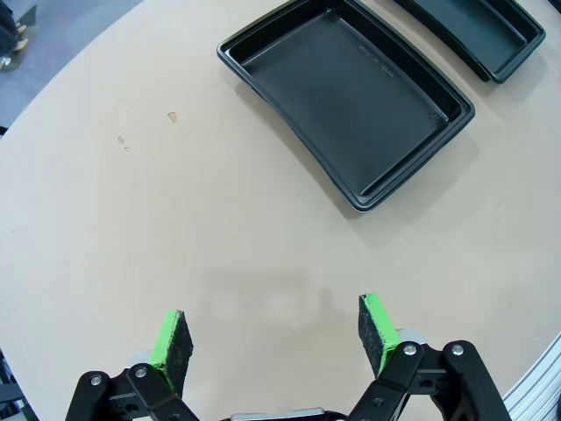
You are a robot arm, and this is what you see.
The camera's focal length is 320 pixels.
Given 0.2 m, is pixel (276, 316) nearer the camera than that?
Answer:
No
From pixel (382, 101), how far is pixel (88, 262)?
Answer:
0.314 m
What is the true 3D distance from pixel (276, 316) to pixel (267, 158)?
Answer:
0.130 m
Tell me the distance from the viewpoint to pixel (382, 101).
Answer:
0.261 m
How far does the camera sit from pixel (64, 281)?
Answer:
0.265 m
